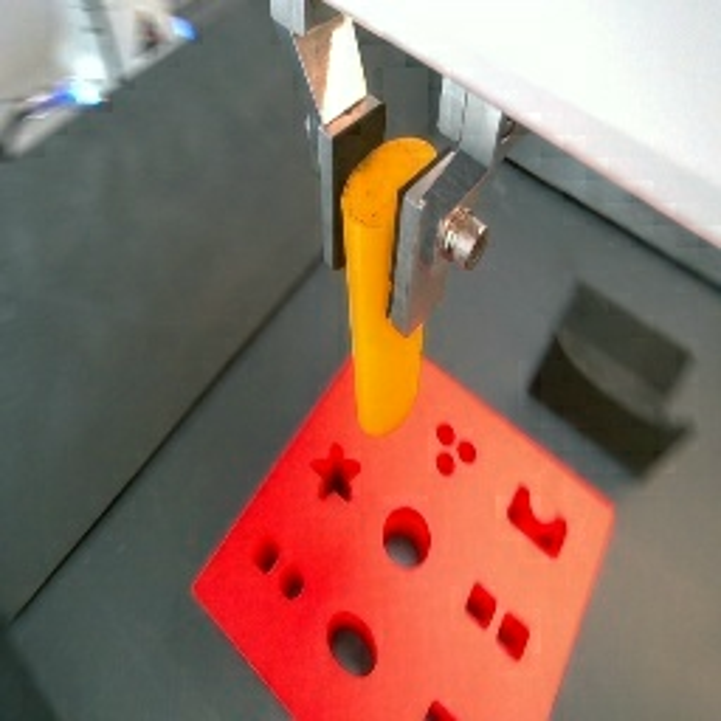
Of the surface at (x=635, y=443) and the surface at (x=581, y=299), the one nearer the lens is the surface at (x=635, y=443).
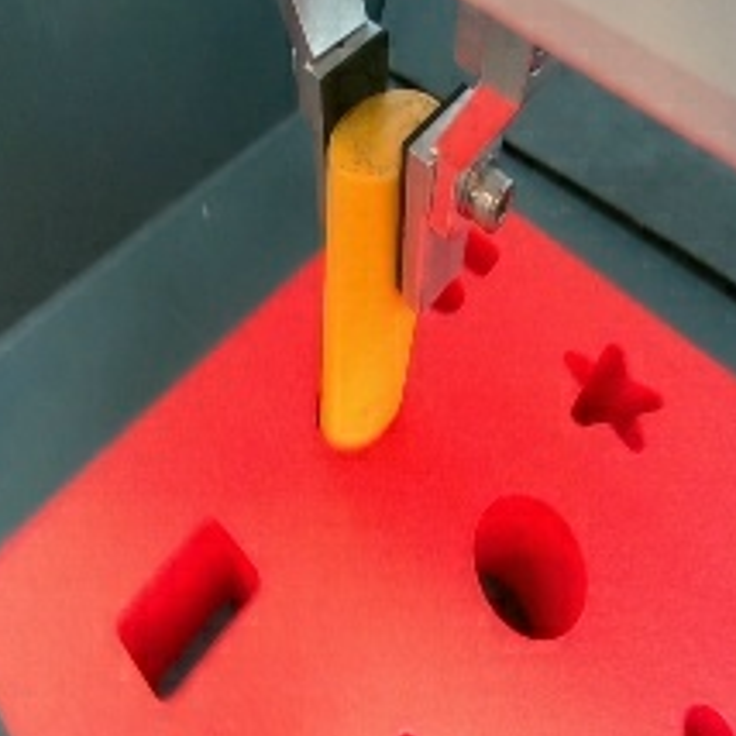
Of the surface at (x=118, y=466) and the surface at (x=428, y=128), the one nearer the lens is the surface at (x=428, y=128).
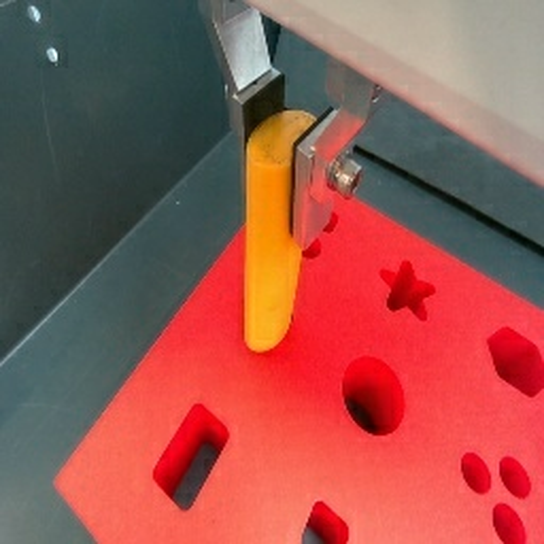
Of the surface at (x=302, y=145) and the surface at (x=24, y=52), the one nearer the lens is the surface at (x=302, y=145).
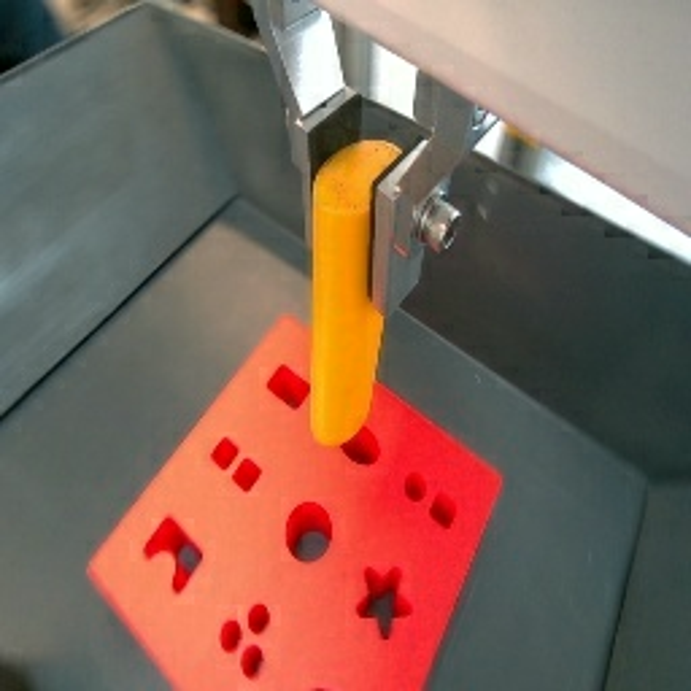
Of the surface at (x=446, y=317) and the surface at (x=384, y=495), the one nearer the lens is the surface at (x=384, y=495).
